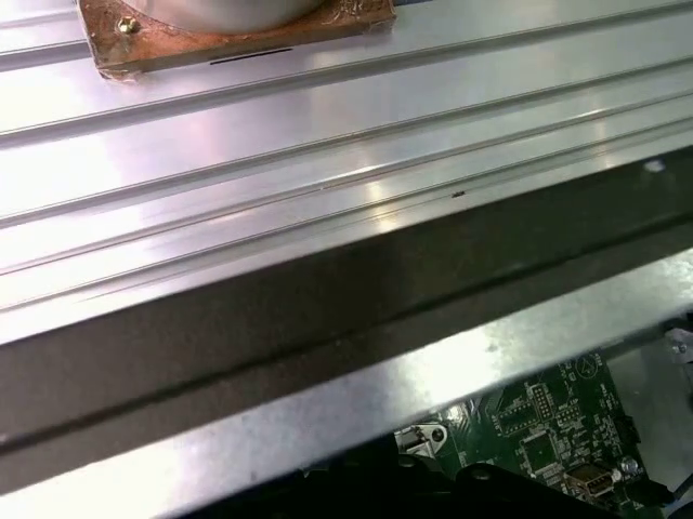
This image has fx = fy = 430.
Query: Estimate the distance from the camera to the spot at (135,191). Answer in centimetres.
Result: 20.4 centimeters
Query: For the spot at (566,451) and the spot at (368,134), which is farther from the camera?
Result: the spot at (368,134)
Query: If you stretched a string from the spot at (328,173) straight to the spot at (55,117), how long would it be (centimetres)?
Result: 13.3 centimeters
Query: What's the depth of the spot at (142,48) in this frame (centimetres)?
Result: 20.6 centimeters
Query: At what distance from the camera does the spot at (55,117) appear (centimetres)?
Result: 20.3 centimeters
Query: Say the depth of the spot at (328,173). Answer in centimetres.
Result: 22.3 centimeters
Query: Distance between the spot at (332,100) and the spot at (135,191) please
Answer in centimetres.
Result: 11.1 centimeters
